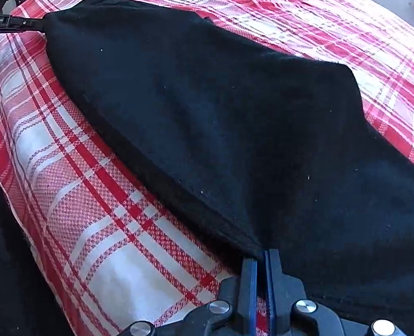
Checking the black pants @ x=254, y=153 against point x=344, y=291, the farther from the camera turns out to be the black pants @ x=254, y=153.
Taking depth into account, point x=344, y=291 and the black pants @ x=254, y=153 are 3.8 inches apart.
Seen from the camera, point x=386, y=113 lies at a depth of 8.8 inches.
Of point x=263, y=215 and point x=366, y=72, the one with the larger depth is point x=366, y=72.
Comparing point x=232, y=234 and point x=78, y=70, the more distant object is point x=78, y=70.
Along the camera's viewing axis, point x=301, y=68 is 6.8 inches out.
